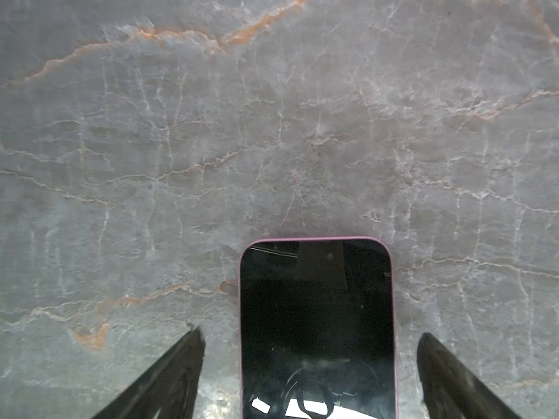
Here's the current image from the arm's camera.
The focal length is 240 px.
1. Depth estimate for the spot at pixel [393, 235], please. In centimeters, please. Return JSON.
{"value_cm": 11.3}
2. What's the distance from my viewpoint to the spot at pixel [72, 192] in centimeters? Return JSON.
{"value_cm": 13.9}
3. Can you tell me whether the spot at pixel [331, 353] or the spot at pixel [204, 128] is closer to the camera? Return JSON.
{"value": "spot at pixel [331, 353]"}
4. Estimate the real-world distance between the spot at pixel [43, 147] and the spot at pixel [331, 353]. In centimeters, please. Return JSON.
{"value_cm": 17.7}
5. What is the direct line distance between the spot at pixel [393, 235] and the spot at pixel [204, 128] in centimeters? Return JSON.
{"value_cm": 11.0}
6. the depth at the spot at pixel [43, 147] in centimeters? Return JSON.
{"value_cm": 14.2}
7. what is distance of the spot at pixel [254, 25] to the camera
In centimeters, please. Return JSON.
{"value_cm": 12.9}
